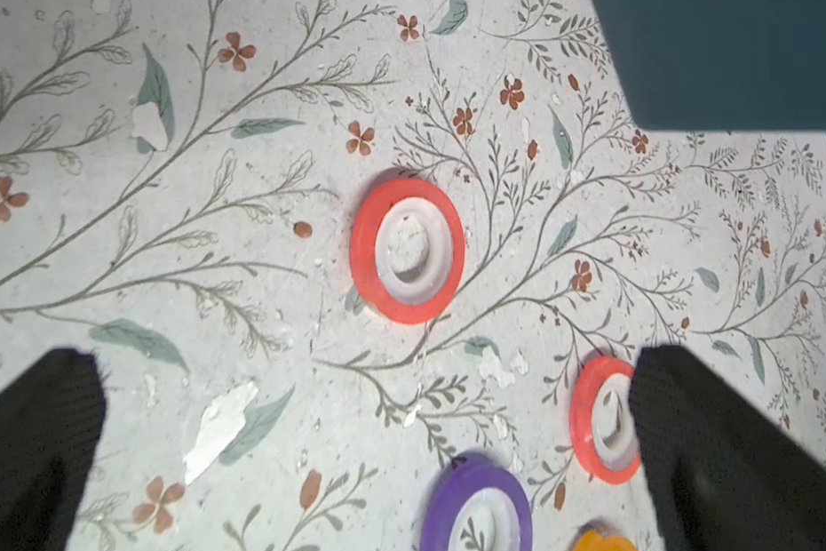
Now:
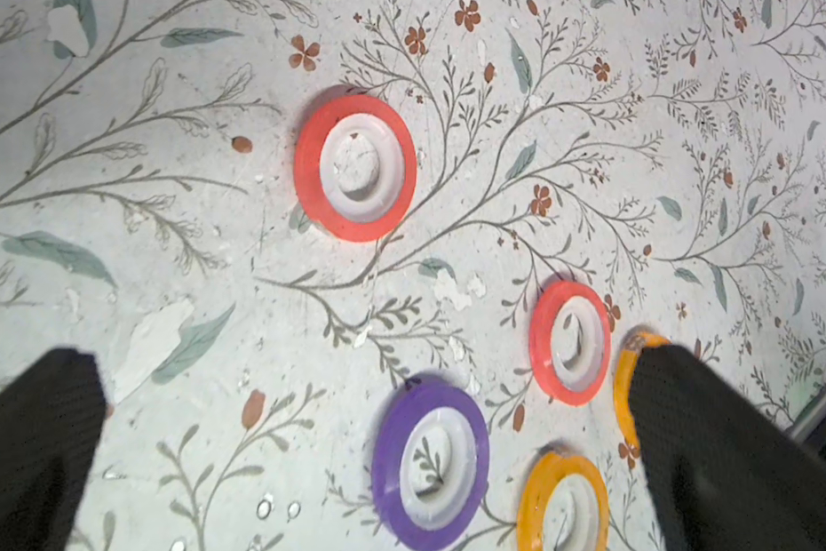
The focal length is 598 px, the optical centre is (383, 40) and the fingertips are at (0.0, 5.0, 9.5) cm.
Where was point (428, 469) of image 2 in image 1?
[473, 549]
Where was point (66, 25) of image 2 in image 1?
[148, 121]
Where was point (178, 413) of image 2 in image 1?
[243, 494]
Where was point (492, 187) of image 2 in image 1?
[535, 264]
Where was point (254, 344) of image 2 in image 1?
[312, 425]
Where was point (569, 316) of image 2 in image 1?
[609, 393]
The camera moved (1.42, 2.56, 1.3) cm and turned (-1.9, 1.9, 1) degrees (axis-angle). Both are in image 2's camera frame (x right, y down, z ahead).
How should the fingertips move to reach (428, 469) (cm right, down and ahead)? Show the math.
Same point in image 1: (473, 549)
Lens distortion: small, but non-square pixels can throw off triangulation
Depth by eye ≈ 24.3 cm
Right of the camera ≈ 1.9 cm
Down from the camera ≈ 16.4 cm
From the fingertips = (right, down, depth) − fingertips = (1.9, 16.4, 24.3) − (0.0, 5.0, 9.5) = (1.9, 11.4, 14.8) cm
Between the fingers? no
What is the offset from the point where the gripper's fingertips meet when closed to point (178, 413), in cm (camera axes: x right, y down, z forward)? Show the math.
Same point in image 1: (243, 494)
Lens distortion: small, but non-square pixels can throw off triangulation
Depth by eye ≈ 19.4 cm
Right of the camera ≈ -6.6 cm
Down from the camera ≈ 11.4 cm
From the fingertips = (right, down, depth) − fingertips = (-6.6, 11.4, 19.4) − (0.0, 5.0, 9.5) = (-6.6, 6.4, 9.9) cm
Between the fingers? no
